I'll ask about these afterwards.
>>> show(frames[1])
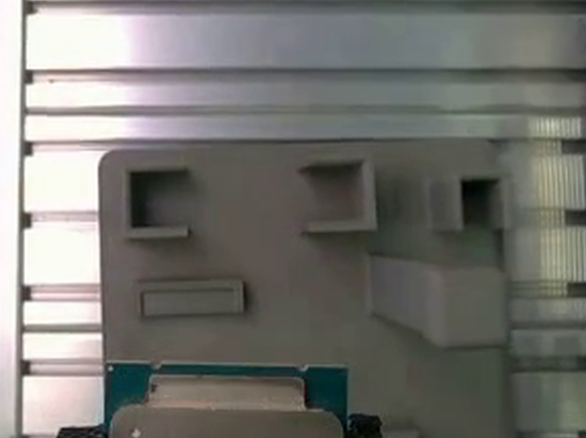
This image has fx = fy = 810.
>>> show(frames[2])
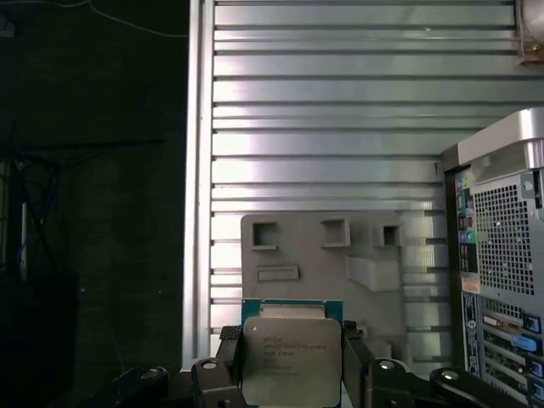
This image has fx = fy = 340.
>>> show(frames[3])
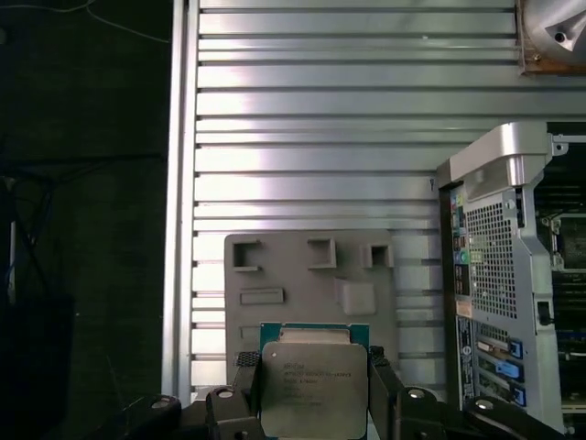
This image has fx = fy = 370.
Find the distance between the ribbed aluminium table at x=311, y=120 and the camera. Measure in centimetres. 50 cm
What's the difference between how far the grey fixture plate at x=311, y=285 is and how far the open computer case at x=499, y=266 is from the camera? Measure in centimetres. 11 cm
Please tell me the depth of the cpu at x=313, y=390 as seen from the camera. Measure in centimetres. 15 cm
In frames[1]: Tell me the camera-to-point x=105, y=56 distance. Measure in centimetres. 44 cm
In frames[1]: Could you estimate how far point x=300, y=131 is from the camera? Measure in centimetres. 45 cm
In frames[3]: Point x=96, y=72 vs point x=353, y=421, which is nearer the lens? point x=353, y=421
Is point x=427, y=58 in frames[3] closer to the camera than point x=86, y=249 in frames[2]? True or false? true
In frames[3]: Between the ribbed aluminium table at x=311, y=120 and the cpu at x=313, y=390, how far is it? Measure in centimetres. 41 cm
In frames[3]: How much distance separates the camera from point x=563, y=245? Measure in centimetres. 45 cm
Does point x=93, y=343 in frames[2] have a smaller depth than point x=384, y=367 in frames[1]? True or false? false
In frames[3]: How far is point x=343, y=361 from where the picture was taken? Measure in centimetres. 15 cm
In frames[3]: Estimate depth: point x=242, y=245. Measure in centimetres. 47 cm
